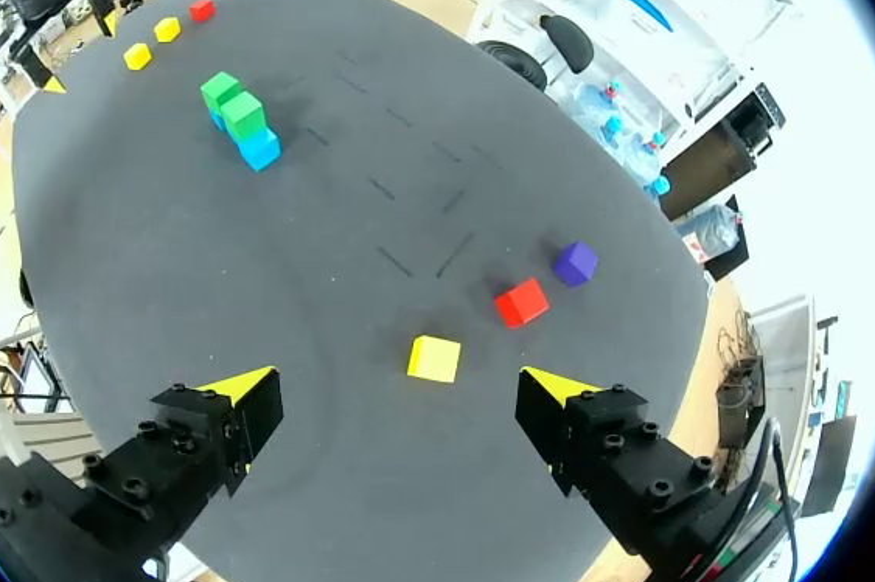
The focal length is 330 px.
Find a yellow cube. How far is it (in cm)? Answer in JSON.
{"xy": [434, 360], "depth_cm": 23.1}
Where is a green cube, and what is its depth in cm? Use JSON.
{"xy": [243, 114], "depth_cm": 23.5}
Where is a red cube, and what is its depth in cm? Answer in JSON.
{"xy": [522, 303], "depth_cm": 25.9}
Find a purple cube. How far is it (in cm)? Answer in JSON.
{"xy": [575, 267], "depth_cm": 28.3}
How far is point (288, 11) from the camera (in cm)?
38.0
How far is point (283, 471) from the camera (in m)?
0.206
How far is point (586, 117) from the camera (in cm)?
99.5
